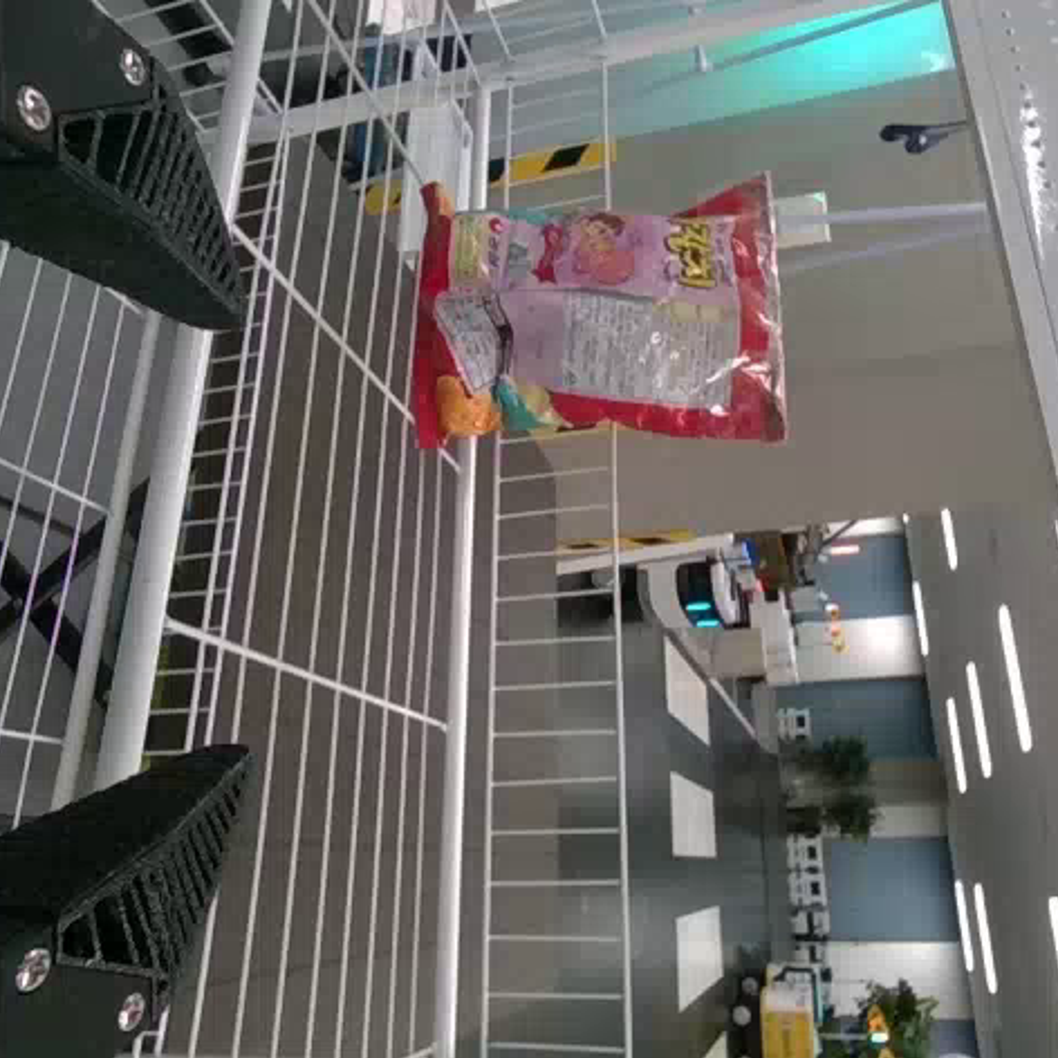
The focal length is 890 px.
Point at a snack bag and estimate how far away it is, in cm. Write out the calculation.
Position in the image: (559, 319)
Opposite edges: (418, 315), (779, 307)
Size in the image = sqrt((779 - 418)**2 + (315 - 307)**2) = 361 px
Physical size ~ 21.0 cm
Distance = focal length * physical size / size in the image = 890 * 21.0 / 361 = 51.8 cm
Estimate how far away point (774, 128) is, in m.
1.858
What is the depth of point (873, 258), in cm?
168.2
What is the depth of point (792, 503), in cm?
219.9
